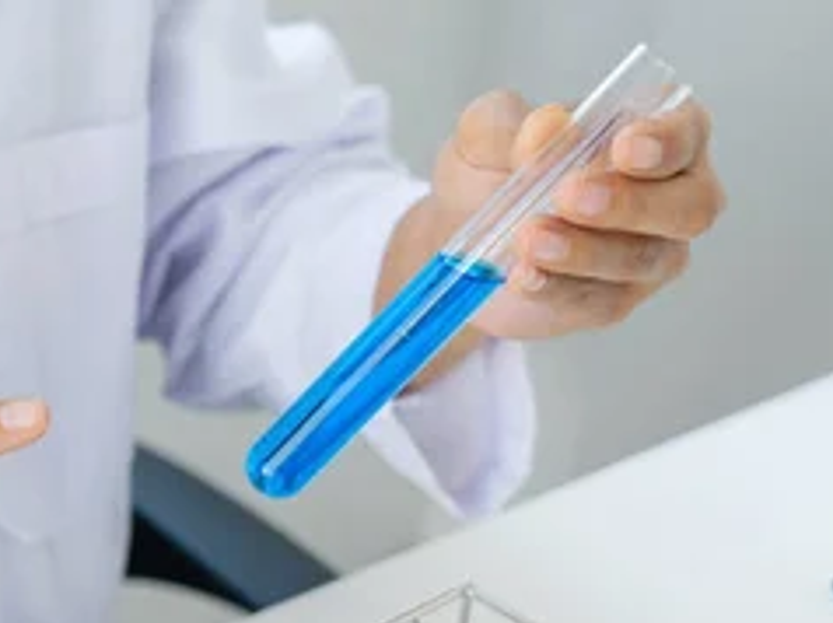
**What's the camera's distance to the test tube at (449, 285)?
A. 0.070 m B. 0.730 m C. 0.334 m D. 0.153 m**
B

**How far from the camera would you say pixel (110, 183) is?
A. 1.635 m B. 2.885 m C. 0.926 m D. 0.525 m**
C

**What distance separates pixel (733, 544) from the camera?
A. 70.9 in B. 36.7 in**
B

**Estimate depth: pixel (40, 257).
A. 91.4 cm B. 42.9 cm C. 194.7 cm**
A

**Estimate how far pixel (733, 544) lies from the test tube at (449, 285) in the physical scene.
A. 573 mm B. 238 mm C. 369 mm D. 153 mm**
B

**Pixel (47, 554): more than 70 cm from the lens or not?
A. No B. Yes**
B

